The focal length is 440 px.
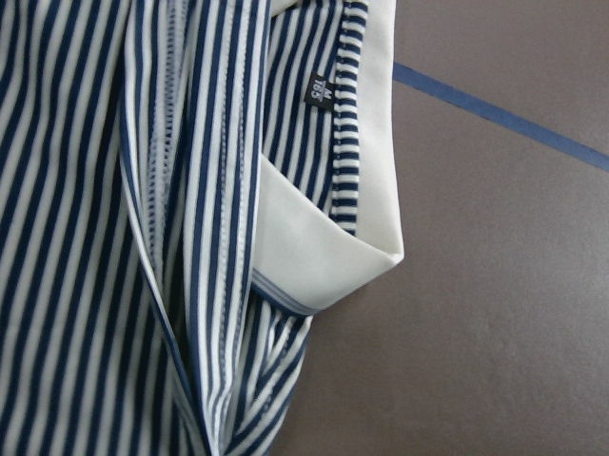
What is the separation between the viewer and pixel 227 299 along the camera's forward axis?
15.2cm

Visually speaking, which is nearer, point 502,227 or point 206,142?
point 206,142

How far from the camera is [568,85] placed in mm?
264

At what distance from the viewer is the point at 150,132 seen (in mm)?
159

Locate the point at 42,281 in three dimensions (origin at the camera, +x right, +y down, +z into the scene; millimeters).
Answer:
(-86, 18, 143)

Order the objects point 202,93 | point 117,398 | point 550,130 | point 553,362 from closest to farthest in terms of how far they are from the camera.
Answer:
point 117,398 → point 202,93 → point 553,362 → point 550,130

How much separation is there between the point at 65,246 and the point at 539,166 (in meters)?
0.231

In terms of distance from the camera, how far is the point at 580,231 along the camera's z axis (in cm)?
24.1

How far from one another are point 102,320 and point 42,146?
0.063 metres

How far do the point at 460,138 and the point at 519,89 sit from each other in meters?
0.057

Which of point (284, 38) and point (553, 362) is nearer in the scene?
point (284, 38)

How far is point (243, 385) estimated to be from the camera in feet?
0.507

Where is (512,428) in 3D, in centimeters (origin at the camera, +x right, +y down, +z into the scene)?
(9.4, 9.2, 19.9)

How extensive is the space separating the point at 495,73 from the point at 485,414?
6.99 inches

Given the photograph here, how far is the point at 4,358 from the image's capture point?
136 millimetres

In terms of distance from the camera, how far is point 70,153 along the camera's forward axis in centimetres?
15.2

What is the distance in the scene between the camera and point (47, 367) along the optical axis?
0.456ft

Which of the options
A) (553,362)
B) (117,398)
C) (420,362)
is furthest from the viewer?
(553,362)

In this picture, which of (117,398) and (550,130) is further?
(550,130)

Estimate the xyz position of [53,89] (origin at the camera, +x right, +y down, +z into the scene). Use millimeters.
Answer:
(-88, -48, 153)

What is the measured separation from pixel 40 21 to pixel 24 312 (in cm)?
10.0

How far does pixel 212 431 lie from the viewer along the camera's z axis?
0.143 metres

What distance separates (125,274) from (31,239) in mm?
31
